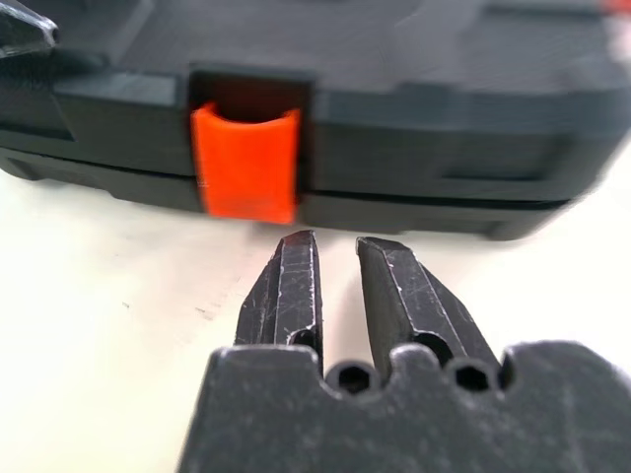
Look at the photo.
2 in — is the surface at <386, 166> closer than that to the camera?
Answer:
No.
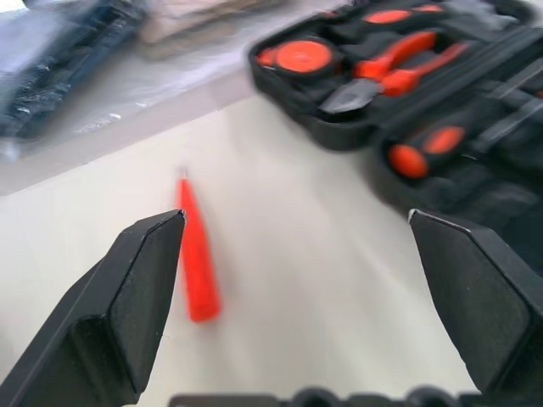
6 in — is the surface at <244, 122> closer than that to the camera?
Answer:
No.
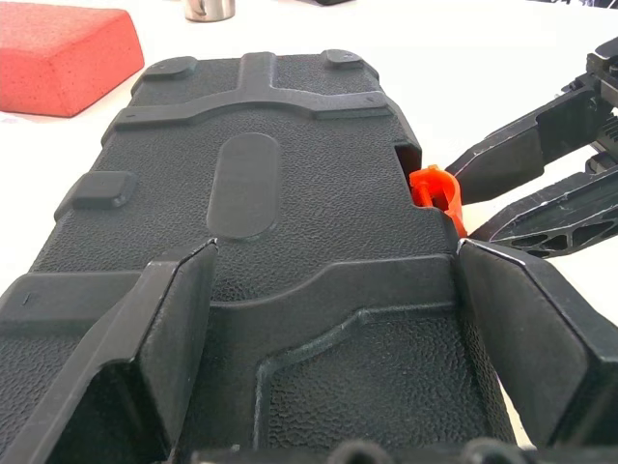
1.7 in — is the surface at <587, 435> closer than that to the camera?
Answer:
No.
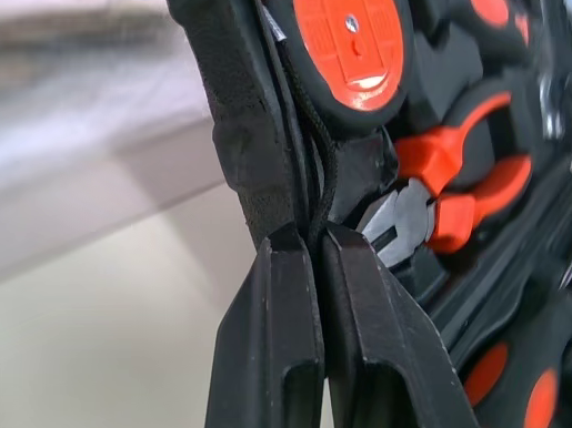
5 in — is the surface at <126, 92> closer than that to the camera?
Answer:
No.
